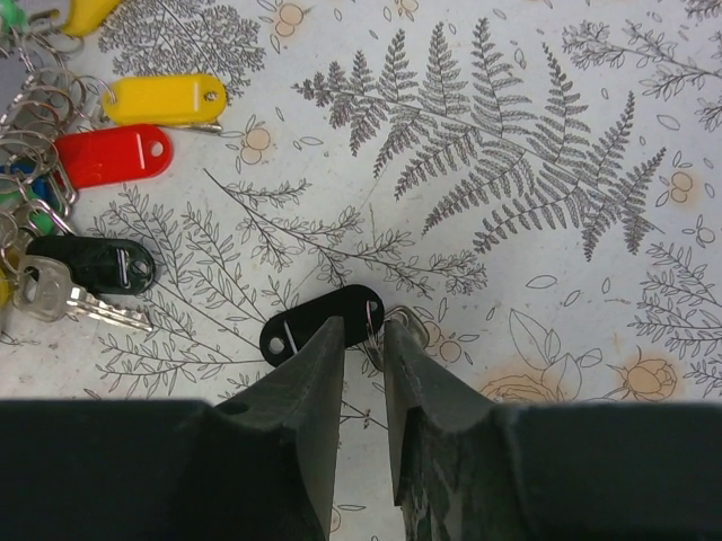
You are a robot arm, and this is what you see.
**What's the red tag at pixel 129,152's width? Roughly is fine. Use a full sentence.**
The real-world width of the red tag at pixel 129,152 is close to 2 cm.

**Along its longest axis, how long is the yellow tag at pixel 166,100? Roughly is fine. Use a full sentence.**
The longest side of the yellow tag at pixel 166,100 is approximately 5 cm.

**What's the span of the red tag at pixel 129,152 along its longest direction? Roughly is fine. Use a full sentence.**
The longest side of the red tag at pixel 129,152 is approximately 4 cm.

